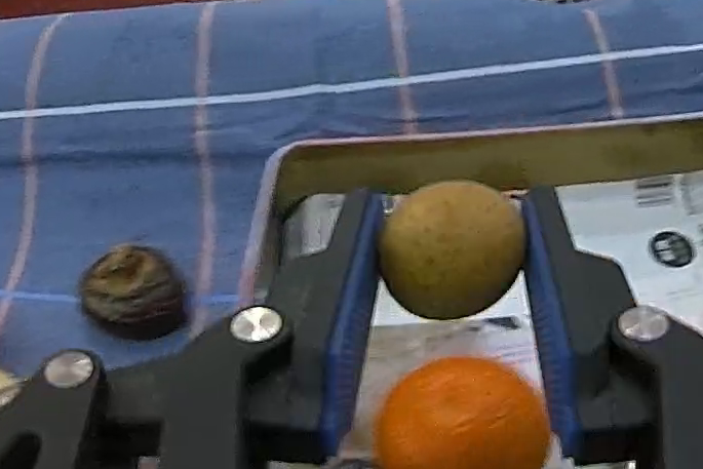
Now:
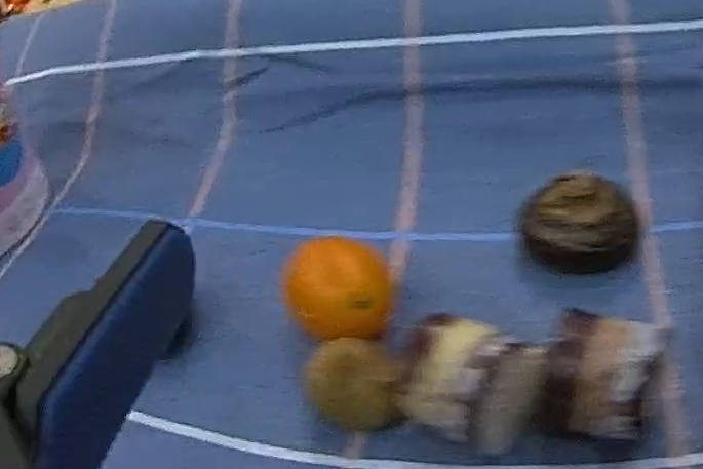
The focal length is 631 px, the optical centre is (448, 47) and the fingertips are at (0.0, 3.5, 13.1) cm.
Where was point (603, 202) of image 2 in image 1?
[139, 276]
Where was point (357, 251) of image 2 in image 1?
out of view
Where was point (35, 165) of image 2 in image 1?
out of view
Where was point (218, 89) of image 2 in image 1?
out of view
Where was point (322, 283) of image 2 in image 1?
out of view
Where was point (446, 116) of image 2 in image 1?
[59, 183]
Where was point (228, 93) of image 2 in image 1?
out of view
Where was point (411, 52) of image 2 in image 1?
[28, 124]
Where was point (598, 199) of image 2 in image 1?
[135, 273]
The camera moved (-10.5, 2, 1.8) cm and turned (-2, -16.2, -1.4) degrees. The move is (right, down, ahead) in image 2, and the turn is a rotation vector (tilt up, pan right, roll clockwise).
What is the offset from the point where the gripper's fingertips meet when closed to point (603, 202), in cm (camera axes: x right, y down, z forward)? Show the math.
Match in image 1: (139, 276)
Lens distortion: too large to triangulate
Depth: about 20.5 cm
Right of the camera: about 5.3 cm
Down from the camera: about 5.2 cm
From the fingertips = (right, down, depth) - fingertips = (5.3, 5.2, 20.5) - (0.0, 3.5, 13.1) = (5.3, 1.7, 7.4) cm
Would closing now pinch that exact spot? no
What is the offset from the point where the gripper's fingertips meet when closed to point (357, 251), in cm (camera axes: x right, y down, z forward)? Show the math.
Match in image 1: out of view, so can't triangulate
Depth: about 18.8 cm
Right of the camera: about -2.8 cm
Down from the camera: about 6.4 cm
From the fingertips = (right, down, depth) - fingertips = (-2.8, 6.4, 18.8) - (0.0, 3.5, 13.1) = (-2.8, 2.9, 5.7) cm
Would closing now pinch that exact spot? no
